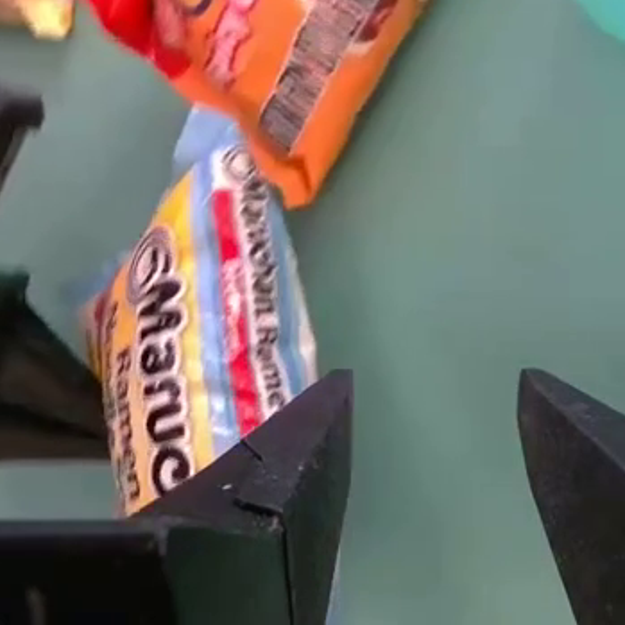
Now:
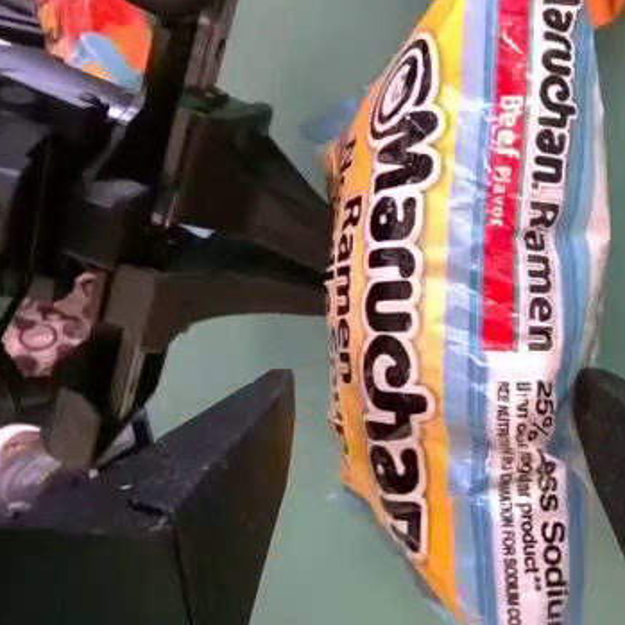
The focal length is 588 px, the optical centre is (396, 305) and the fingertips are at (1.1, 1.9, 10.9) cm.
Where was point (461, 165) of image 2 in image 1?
[203, 311]
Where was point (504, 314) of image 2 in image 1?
[251, 408]
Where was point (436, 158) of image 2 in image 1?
[184, 309]
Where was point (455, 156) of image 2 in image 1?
[198, 305]
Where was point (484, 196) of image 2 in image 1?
[223, 329]
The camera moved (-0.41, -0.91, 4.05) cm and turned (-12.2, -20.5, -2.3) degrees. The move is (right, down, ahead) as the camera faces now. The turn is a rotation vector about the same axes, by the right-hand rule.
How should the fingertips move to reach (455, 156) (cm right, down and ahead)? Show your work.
Same point in image 1: (198, 305)
Lens distortion: too large to triangulate
Depth ≈ 9.7 cm
Right of the camera = (x - centre x) * depth / focal length = (455 - 396) * 9.7 / 588 = 1.0 cm
Down from the camera = (y - centre y) * depth / focal length = (156 - 305) * 9.7 / 588 = -2.5 cm
Offset = (right, down, depth) - fingertips = (1.0, -2.5, 9.7) - (1.1, 1.9, 10.9) = (-0.1, -4.4, -1.2) cm
Between the fingers? no
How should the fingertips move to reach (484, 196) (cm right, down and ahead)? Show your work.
Same point in image 1: (223, 329)
Lens distortion: small
Without the rotation = (223, 329) rotated by (12.2, 20.5, 2.3) degrees = (440, 200)
Shift in x = 440 - 484 = -44 px
Pixels from centre = 440 - 396 = 44 px
Depth = (focal length * move right - pixels from centre * move ahead) / shift = (588 * (-0.41) - 44 * 4.05) / (-44) = (-241.08 - 178.2) / (-44) = -419.28 / (-44) = 9.5 cm
Right of the camera = (x - centre x) * depth / focal length = (484 - 396) * 9.5 / 588 = 1.4 cm
Down from the camera = (y - centre y) * depth / focal length = (196 - 305) * 9.5 / 588 = -1.8 cm
Offset = (right, down, depth) - fingertips = (1.4, -1.8, 9.5) - (1.1, 1.9, 10.9) = (0.3, -3.7, -1.4) cm
Between the fingers? no
